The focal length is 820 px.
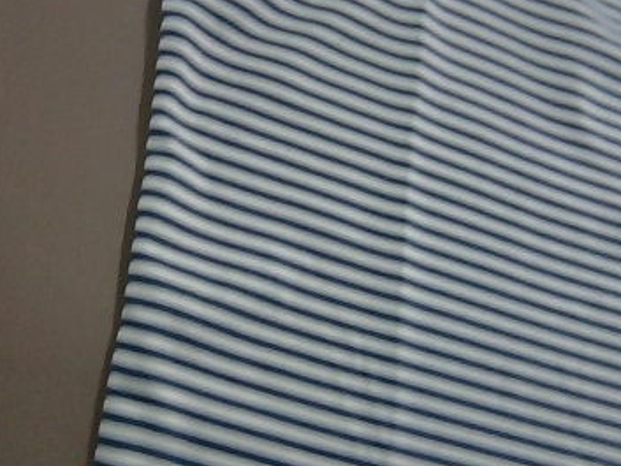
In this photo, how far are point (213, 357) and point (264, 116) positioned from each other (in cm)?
7.4

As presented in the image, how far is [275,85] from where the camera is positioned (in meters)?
0.250

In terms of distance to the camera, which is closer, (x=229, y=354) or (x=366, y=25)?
(x=229, y=354)

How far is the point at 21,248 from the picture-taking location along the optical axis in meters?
0.208

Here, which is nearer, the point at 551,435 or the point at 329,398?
the point at 329,398

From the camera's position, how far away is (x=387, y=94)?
10.46 inches

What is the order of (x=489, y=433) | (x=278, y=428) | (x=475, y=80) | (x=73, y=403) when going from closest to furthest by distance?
1. (x=73, y=403)
2. (x=278, y=428)
3. (x=489, y=433)
4. (x=475, y=80)

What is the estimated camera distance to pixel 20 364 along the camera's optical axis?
0.663ft

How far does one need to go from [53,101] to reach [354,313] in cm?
10.5

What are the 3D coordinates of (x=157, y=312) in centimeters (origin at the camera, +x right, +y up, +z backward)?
(-4.1, -2.1, -21.8)

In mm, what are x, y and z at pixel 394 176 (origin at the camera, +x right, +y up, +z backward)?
(26, 18, -259)

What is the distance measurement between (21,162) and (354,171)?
3.91 inches

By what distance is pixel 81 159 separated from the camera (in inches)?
8.66

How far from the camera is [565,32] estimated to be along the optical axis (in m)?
0.303

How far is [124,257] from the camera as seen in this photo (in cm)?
21.9

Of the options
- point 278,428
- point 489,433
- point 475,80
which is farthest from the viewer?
point 475,80

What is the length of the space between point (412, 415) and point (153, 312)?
83 millimetres

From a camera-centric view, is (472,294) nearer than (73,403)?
No

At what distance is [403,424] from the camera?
0.793ft

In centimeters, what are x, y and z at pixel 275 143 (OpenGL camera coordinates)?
(-1.1, 2.7, -24.5)

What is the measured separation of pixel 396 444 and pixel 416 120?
101 mm

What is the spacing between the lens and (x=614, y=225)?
0.292 m

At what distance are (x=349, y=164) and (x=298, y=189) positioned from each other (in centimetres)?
2.0
